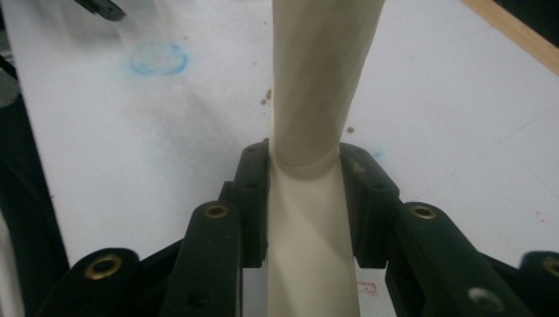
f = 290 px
I'd like to know which is nearer the camera: the point at (145, 140) or the handle at pixel (317, 99). -> handle at pixel (317, 99)
Compare the point at (110, 205) with the point at (30, 13): which one is closer to the camera? -> point at (110, 205)
How far away does the point at (147, 16) sit from the point where this was shot in centimetres? Roughly is fine. Leave out the unit. -> 28
